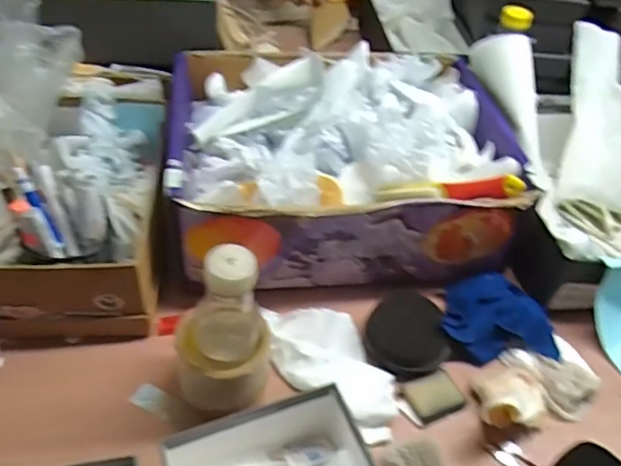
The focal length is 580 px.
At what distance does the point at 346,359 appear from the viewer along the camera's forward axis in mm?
614

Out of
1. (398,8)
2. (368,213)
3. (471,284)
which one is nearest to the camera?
(368,213)

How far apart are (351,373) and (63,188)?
1.147 feet

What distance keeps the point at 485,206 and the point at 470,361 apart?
0.173m

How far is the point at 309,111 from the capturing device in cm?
68.9

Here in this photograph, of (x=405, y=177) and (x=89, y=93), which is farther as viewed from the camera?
(x=89, y=93)

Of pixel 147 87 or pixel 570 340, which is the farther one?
pixel 147 87

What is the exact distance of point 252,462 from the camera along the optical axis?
0.528m

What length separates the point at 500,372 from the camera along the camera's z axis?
61.4cm

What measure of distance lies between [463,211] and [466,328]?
0.126 meters

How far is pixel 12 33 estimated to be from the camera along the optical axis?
0.671 metres

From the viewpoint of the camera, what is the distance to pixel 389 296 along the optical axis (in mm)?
660

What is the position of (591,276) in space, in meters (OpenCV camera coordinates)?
(0.308, 0.048, 0.641)

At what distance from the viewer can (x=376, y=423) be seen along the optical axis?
56.1 centimetres

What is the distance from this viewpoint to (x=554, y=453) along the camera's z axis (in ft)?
1.866

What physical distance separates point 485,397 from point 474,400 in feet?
0.046

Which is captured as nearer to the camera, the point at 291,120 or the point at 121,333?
the point at 121,333

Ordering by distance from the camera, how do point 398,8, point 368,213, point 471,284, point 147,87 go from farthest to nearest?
point 398,8, point 147,87, point 471,284, point 368,213

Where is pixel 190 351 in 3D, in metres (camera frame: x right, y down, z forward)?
(-0.110, 0.108, 0.534)

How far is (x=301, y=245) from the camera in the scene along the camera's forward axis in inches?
24.67

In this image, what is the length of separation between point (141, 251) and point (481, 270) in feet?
1.308

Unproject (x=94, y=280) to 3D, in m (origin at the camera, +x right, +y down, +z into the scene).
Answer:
(-0.212, 0.047, 0.574)

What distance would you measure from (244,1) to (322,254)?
0.820 meters
